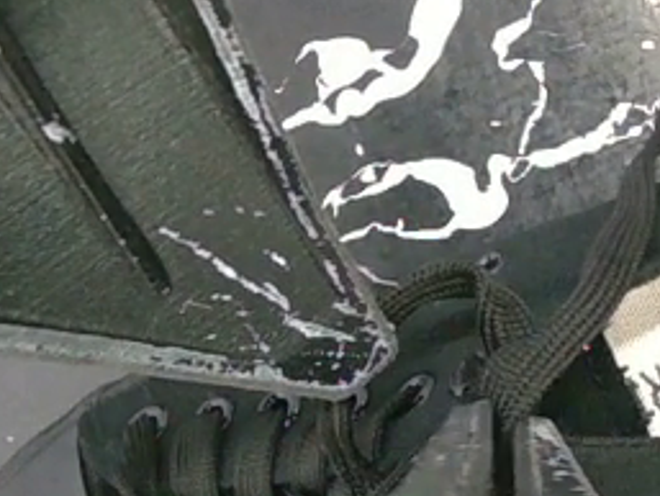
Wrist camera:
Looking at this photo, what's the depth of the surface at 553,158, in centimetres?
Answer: 22.9 cm from the camera.
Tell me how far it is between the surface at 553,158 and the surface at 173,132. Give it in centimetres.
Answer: roughly 12.1 cm
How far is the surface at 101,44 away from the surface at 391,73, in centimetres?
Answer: Close to 13.6 cm.
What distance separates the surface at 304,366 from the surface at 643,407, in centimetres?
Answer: Roughly 8.0 cm in a straight line.
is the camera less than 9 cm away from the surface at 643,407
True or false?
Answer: False.
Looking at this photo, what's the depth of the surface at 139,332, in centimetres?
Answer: 13.2 cm from the camera.
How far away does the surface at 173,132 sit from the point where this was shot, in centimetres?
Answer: About 13.0 cm from the camera.
